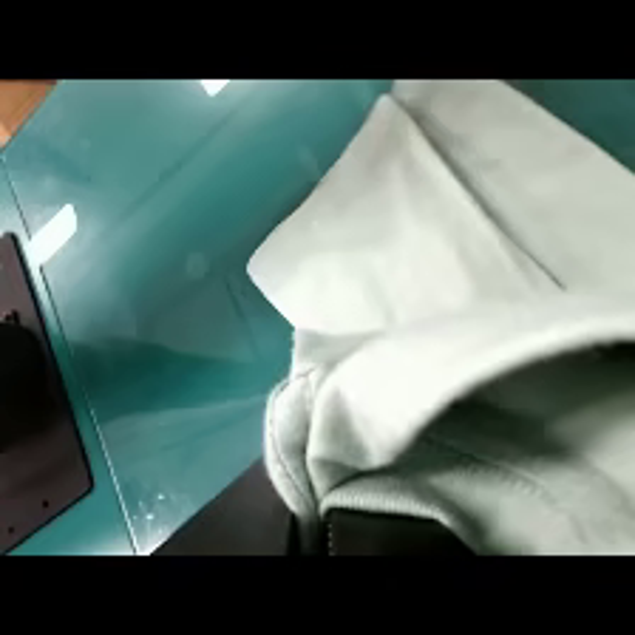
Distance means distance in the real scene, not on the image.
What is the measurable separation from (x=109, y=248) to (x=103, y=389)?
4.56 inches

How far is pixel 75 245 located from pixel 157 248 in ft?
0.327

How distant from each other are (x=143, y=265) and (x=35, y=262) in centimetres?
13.9

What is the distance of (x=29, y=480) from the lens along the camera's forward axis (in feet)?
1.844

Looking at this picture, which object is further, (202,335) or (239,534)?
(202,335)

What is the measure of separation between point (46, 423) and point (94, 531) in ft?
0.352

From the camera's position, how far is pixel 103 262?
534mm

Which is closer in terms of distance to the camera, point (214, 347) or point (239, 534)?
point (239, 534)

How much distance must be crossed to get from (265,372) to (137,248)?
16.2 centimetres

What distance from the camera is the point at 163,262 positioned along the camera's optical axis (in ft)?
1.621

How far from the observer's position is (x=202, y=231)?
0.474m

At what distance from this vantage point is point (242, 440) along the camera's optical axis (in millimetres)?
435

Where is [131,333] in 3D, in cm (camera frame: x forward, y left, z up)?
(50.7, 11.2, 1.5)

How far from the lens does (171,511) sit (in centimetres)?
46.5

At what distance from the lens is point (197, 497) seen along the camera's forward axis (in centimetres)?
45.3

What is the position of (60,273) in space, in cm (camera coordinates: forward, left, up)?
(56.4, 18.6, 6.9)

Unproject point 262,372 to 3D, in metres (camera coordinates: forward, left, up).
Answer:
(0.430, 0.009, -0.013)

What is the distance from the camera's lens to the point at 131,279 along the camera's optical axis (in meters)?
0.513

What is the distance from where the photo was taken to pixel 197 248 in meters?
0.475

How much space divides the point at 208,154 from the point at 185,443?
212mm
